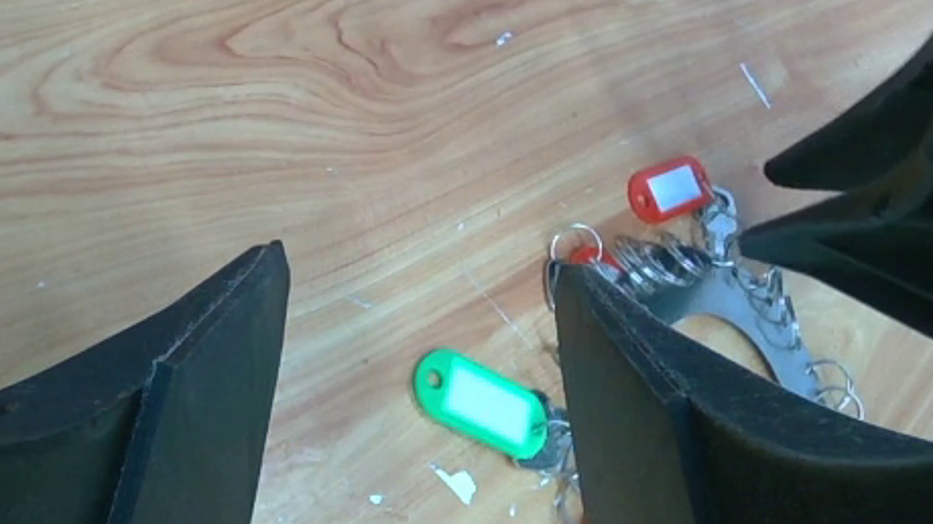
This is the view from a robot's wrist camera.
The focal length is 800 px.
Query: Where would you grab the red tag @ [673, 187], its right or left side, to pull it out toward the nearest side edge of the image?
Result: Right
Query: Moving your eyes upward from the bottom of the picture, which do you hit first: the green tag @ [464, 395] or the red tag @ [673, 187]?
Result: The green tag
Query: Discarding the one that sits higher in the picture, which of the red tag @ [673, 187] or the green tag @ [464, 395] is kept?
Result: The green tag
